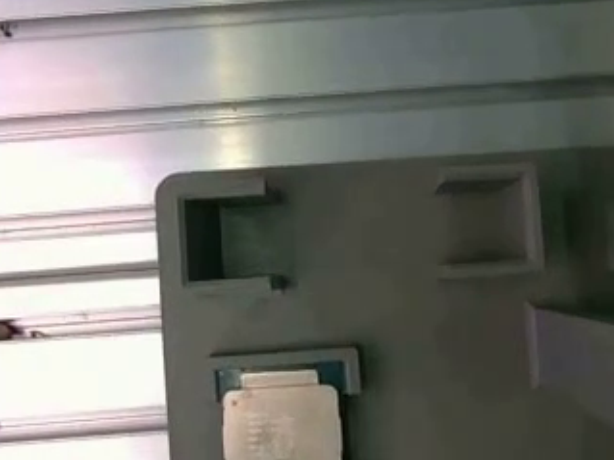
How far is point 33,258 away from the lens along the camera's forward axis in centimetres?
31.0

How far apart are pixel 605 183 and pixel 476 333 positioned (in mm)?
78

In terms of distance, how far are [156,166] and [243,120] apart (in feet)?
0.13

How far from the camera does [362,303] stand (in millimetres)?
294

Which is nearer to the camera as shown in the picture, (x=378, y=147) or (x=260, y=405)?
(x=260, y=405)

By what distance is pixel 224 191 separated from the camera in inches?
10.40

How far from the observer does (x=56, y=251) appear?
310mm

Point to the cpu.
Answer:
(281, 441)

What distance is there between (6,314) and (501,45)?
0.735 feet

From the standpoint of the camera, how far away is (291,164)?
30.0 centimetres

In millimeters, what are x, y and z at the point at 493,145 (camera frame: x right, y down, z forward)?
(75, -34, 299)

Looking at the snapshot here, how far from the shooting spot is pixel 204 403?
294 millimetres

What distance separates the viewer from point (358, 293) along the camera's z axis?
0.29m

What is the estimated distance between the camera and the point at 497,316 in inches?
11.43

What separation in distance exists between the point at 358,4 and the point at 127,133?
0.347 ft

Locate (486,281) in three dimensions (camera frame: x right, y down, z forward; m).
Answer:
(0.070, 0.020, 0.291)
